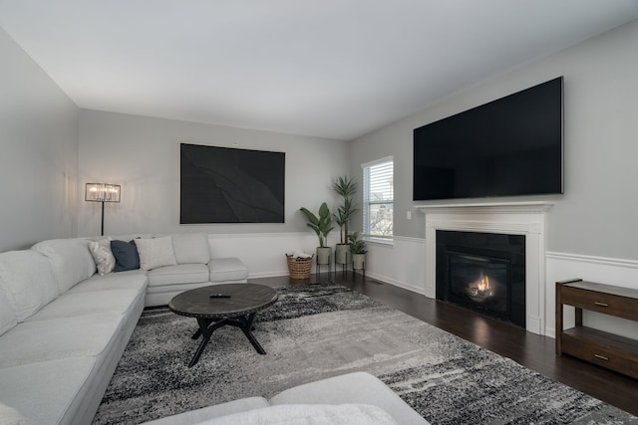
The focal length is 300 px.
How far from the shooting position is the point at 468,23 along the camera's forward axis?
7.77ft

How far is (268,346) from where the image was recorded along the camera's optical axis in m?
2.55

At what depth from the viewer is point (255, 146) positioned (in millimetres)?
5379

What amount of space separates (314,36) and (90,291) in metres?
2.95

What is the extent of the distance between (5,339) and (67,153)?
3019 mm

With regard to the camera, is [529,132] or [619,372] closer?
[619,372]

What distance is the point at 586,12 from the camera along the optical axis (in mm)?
2246

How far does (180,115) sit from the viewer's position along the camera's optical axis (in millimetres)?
4645

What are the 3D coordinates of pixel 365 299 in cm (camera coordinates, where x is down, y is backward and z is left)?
(115, -398, -61)

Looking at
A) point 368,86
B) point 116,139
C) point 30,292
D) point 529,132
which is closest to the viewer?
point 30,292

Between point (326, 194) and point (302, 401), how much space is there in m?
4.99

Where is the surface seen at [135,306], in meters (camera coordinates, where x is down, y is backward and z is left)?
(0.84, -2.68, 1.64)

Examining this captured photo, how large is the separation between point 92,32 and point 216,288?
2458 millimetres

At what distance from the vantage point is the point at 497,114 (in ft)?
10.7

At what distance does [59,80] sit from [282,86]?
253cm

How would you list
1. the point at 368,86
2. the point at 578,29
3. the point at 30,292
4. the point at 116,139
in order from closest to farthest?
1. the point at 30,292
2. the point at 578,29
3. the point at 368,86
4. the point at 116,139

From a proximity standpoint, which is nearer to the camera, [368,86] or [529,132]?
[529,132]

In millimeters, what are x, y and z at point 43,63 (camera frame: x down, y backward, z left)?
(-1513, -3039, 2789)

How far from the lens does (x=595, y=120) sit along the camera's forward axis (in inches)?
101

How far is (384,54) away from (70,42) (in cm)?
284

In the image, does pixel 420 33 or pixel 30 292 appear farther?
pixel 420 33

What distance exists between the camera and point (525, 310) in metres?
2.99

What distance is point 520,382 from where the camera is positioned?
201cm
